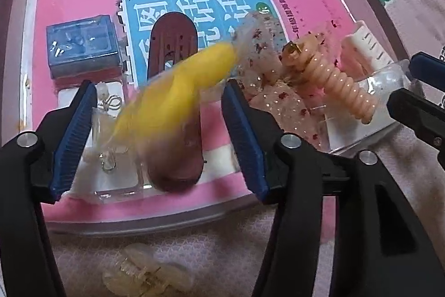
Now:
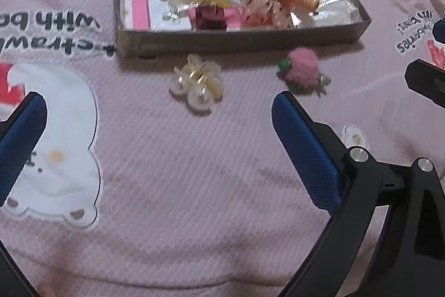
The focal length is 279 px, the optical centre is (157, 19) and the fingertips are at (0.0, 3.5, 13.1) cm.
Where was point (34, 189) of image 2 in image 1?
out of view
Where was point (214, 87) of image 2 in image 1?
[174, 293]
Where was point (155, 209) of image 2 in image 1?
out of view
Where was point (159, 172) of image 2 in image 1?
out of view
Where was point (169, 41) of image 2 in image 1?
[92, 224]
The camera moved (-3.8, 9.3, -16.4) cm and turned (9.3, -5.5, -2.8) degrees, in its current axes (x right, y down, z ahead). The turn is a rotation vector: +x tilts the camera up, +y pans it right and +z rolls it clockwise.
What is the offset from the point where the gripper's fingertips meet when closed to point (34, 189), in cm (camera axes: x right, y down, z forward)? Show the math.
In image 1: out of view, so can't triangulate
Depth ≈ 15.9 cm
Right of the camera ≈ -8.9 cm
Down from the camera ≈ 12.2 cm
Offset = (right, down, depth) − fingertips = (-8.9, 12.2, 15.9) − (0.0, 3.5, 13.1) = (-8.9, 8.7, 2.8) cm
Between the fingers? no
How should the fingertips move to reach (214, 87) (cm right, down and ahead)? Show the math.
In image 1: (174, 293)
Lens distortion: too large to triangulate
Depth ≈ 22.8 cm
Right of the camera ≈ 4.8 cm
Down from the camera ≈ 5.8 cm
Offset = (right, down, depth) − fingertips = (4.8, 5.8, 22.8) − (0.0, 3.5, 13.1) = (4.8, 2.3, 9.7) cm
Between the fingers? no
